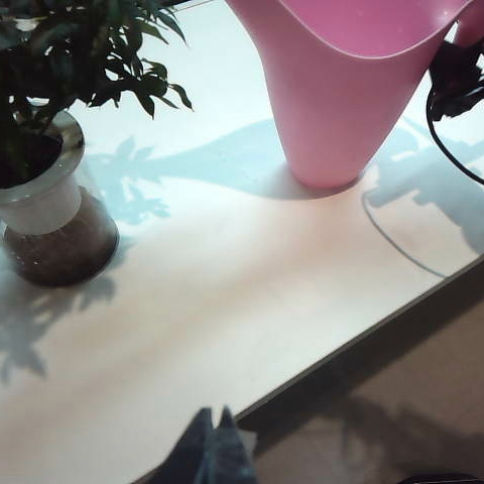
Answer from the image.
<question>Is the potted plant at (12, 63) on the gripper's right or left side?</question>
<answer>Left.</answer>
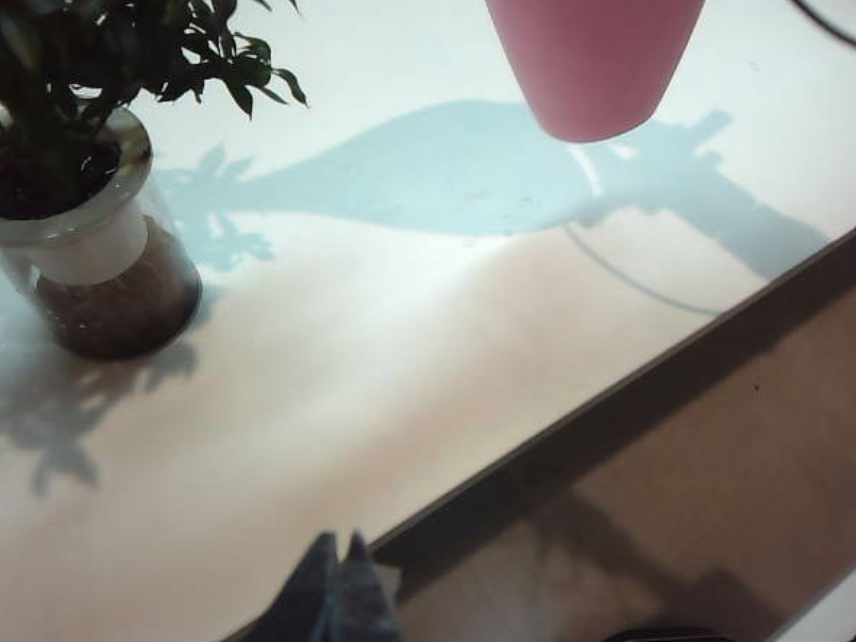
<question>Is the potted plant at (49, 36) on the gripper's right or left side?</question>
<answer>Left.</answer>
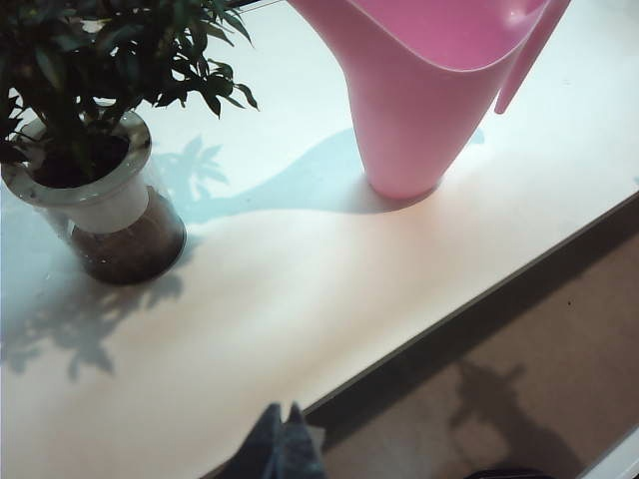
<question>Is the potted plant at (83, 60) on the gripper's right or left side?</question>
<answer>Left.</answer>
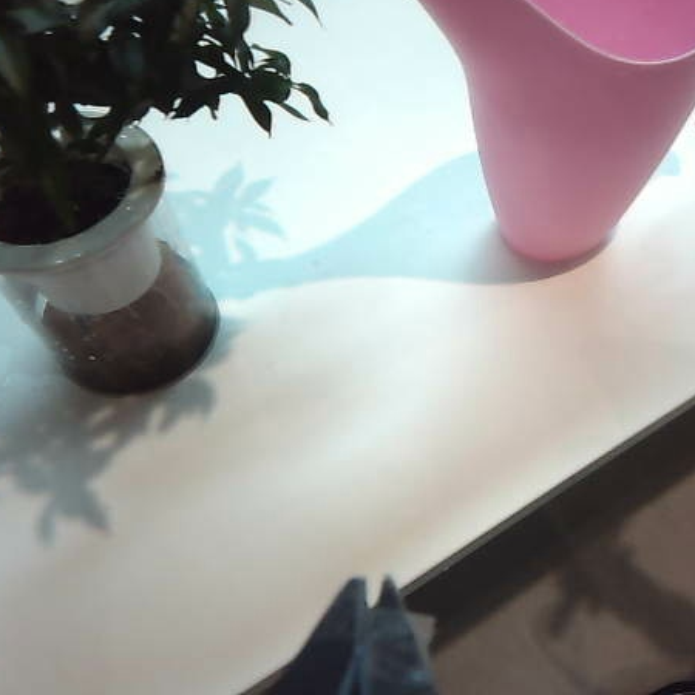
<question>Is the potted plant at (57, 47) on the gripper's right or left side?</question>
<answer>Left.</answer>
